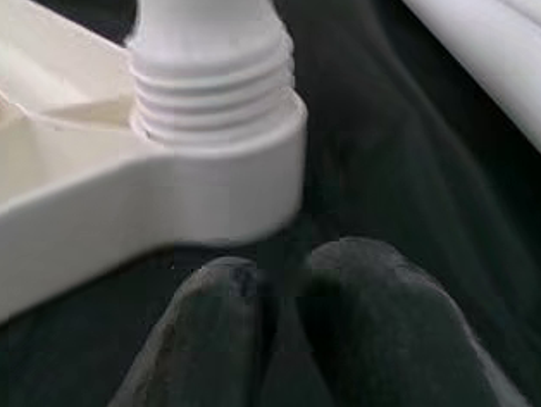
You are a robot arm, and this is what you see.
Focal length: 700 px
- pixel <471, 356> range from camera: 6.8cm
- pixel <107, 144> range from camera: 17.7cm
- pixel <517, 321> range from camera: 15.7cm
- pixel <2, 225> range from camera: 15.7cm
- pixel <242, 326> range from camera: 7.7cm
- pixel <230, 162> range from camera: 17.1cm
